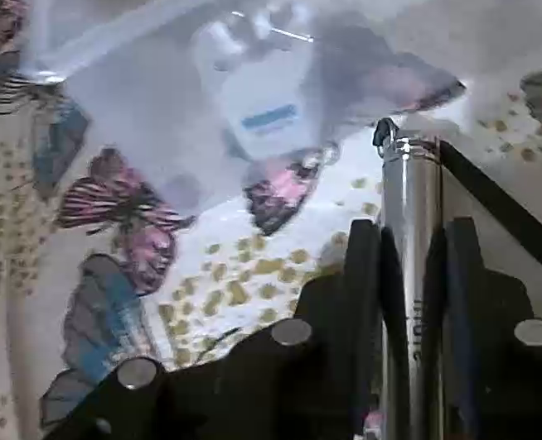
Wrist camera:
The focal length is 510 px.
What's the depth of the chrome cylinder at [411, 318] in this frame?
11.2 centimetres
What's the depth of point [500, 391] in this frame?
6.8 centimetres
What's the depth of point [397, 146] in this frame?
13.8 centimetres
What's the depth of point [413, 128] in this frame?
15.1 centimetres
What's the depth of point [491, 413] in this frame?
6.5 centimetres
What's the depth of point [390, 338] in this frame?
11.4 centimetres
